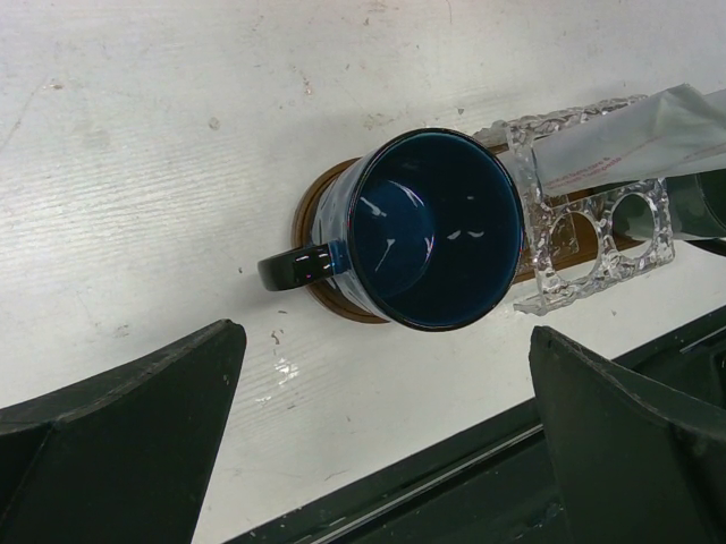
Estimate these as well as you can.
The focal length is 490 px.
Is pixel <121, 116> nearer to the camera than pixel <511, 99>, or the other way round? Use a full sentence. Of the two, pixel <511, 99> and pixel <121, 116>, the one nearest the camera is pixel <121, 116>.
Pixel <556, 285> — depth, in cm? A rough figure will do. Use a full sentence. The range from the camera to pixel <556, 285> is 24 centimeters.
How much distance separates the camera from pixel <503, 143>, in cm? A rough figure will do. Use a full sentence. The estimated depth of pixel <503, 143> from the camera is 24 centimeters.
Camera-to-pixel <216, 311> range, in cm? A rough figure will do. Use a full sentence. The photo places pixel <216, 311> at a depth of 29 centimeters.
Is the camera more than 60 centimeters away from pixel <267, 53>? No
